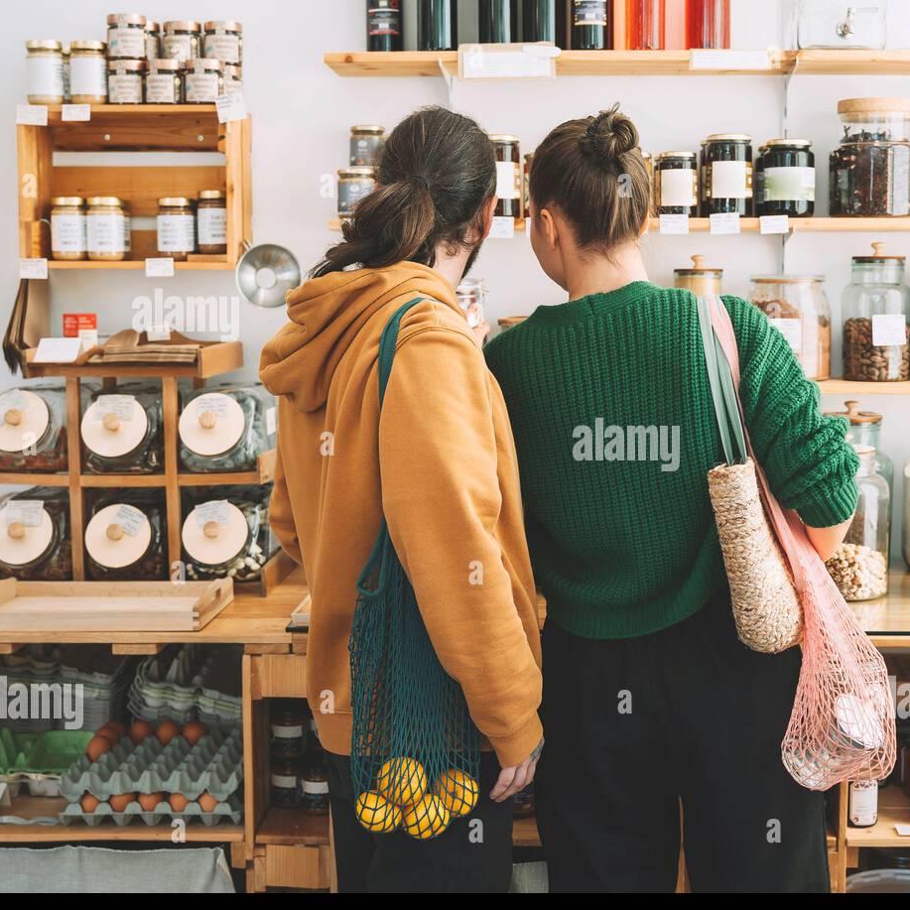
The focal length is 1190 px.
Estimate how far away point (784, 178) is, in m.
2.420
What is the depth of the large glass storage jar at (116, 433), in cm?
237.5
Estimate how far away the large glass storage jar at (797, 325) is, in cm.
247.3
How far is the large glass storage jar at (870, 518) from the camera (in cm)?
240.6
